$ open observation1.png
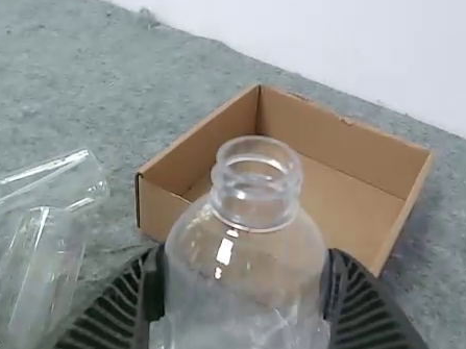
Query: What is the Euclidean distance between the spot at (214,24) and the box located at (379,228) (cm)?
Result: They're about 34.2 cm apart.
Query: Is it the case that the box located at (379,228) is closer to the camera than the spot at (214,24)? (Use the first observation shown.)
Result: Yes.
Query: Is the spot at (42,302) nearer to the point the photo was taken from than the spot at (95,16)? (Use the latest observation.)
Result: Yes.
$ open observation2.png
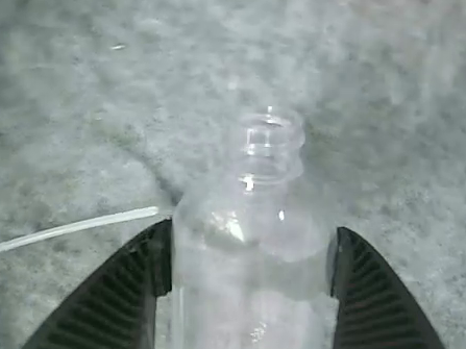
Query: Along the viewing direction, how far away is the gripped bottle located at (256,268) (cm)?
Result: 14.0 cm or so.
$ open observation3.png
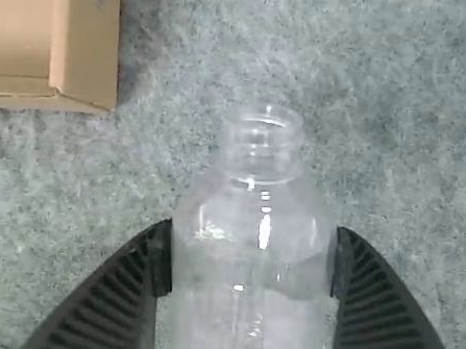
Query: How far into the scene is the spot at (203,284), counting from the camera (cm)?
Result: Somewhere near 13.0 cm.
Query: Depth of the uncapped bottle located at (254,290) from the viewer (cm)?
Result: Its depth is about 13.0 cm.
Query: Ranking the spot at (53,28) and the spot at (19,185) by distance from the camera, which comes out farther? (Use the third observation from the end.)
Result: Farther: the spot at (53,28)
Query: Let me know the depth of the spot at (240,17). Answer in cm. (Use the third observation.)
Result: Close to 19.5 cm.
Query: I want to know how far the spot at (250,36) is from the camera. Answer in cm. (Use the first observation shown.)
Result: I'd say 55.4 cm.
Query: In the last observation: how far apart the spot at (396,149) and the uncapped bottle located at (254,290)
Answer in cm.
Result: About 10.0 cm, straight-line.
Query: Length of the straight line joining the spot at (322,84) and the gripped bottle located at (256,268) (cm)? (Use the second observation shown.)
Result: The distance is about 6.9 cm.
